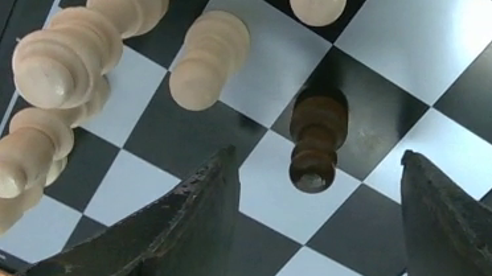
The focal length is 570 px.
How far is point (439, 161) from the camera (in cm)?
16.2
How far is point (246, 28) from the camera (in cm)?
14.4
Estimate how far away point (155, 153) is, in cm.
16.6
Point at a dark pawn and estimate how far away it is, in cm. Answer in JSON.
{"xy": [319, 141], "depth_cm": 14.0}
